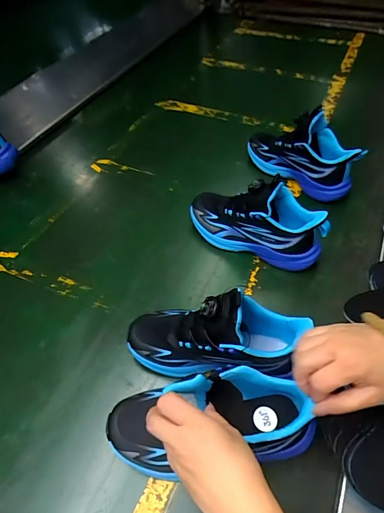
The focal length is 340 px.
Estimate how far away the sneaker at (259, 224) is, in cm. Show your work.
Edge pixels: (196, 196), (325, 237)
Real size across the view ≈ 22.3 cm
Size in pixels = √((325 - 196)² + (237 - 196)²) = 135 px
Distance = focal length · real size / size in pixels = 340 · 22.3 / 135 = 56.2 cm
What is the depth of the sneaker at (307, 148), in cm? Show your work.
Edge pixels: (260, 132), (332, 201)
Real size across the view ≈ 19.5 cm
Size in pixels = √((332 - 260)² + (201 - 132)²) = 100 px
Distance = focal length · real size / size in pixels = 340 · 19.5 / 100 = 66.3 cm
